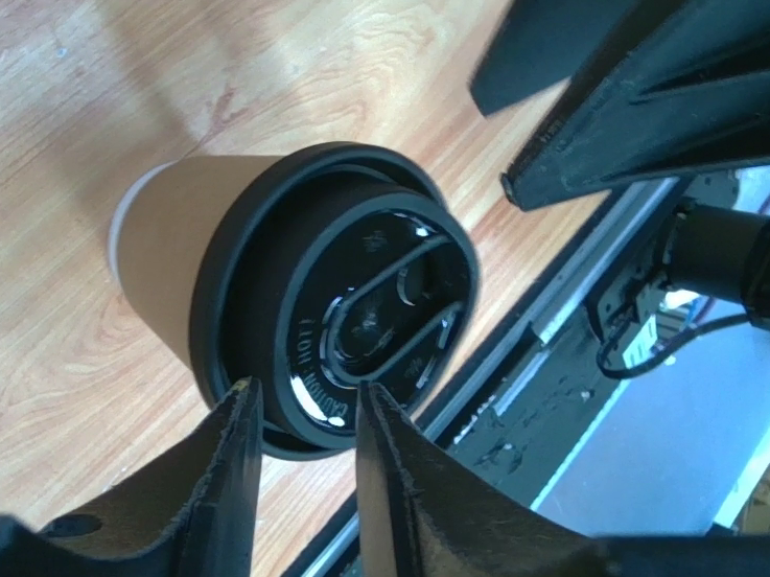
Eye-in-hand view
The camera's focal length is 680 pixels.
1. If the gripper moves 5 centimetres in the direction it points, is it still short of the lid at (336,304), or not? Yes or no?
No
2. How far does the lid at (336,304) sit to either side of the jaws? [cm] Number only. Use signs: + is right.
+0.6
